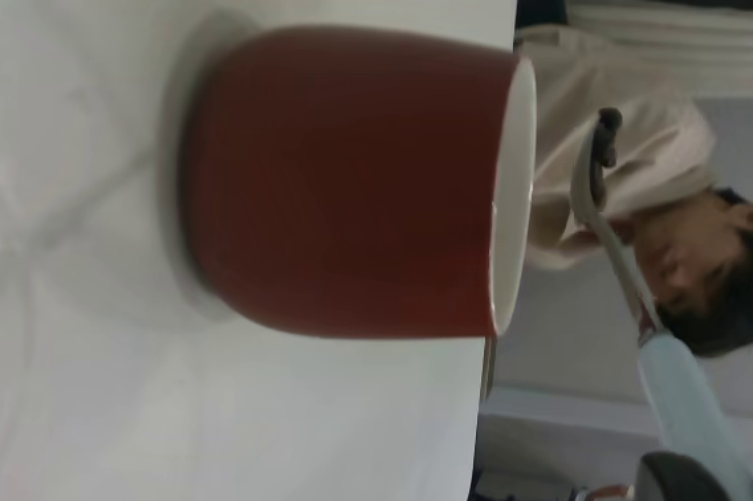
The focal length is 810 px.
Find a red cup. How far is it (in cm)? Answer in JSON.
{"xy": [358, 159], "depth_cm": 20.1}
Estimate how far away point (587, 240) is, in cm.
118.6
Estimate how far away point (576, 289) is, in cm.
153.8
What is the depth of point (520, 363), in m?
1.59
